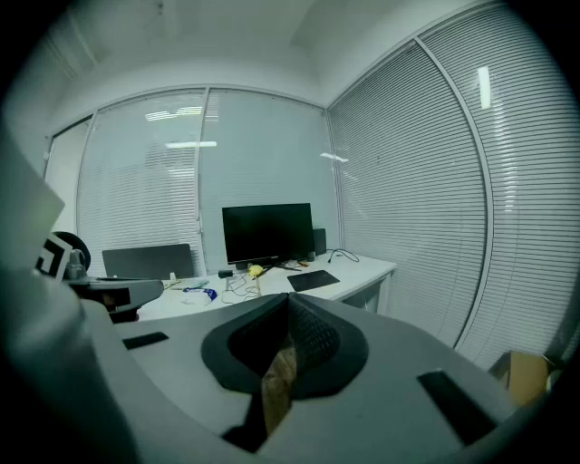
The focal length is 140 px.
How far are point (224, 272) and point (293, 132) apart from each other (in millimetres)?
1271

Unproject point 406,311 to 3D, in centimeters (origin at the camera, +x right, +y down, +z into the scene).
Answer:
(84.1, 59.5, 73.3)

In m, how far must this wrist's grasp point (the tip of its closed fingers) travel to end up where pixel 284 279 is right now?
0.710

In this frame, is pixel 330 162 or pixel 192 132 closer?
pixel 192 132

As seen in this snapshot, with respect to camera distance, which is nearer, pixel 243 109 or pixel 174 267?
pixel 174 267

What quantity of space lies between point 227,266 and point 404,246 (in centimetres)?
125.8

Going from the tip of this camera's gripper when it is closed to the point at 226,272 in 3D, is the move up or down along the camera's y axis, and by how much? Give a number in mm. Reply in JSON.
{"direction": "down", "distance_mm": 200}

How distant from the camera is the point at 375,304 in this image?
979 mm

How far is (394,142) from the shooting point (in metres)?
0.724

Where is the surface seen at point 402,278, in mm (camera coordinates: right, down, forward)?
(794, 348, 785)

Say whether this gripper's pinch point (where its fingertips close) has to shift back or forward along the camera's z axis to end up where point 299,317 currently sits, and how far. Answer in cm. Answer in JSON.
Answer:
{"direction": "back", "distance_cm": 1.8}

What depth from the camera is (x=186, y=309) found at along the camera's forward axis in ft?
1.468

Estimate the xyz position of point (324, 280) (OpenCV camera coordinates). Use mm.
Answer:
(187, 282, 723)

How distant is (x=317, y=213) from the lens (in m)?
1.223

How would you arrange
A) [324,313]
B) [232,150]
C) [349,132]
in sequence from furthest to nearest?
[349,132] > [232,150] > [324,313]

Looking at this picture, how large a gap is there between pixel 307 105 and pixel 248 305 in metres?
1.771

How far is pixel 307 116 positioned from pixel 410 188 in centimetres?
117.9

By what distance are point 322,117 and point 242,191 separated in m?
1.220

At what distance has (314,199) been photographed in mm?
1206

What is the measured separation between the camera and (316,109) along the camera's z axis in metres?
1.208

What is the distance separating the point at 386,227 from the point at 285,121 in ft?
4.125

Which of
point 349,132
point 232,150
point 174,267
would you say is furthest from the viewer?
point 349,132

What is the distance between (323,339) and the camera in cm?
6.3

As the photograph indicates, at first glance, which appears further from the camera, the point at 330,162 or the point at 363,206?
the point at 330,162

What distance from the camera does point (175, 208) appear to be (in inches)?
30.36

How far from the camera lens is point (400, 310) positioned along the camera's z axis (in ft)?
2.556

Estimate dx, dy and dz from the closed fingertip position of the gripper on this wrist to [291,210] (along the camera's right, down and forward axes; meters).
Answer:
(0.008, -0.184, 0.815)
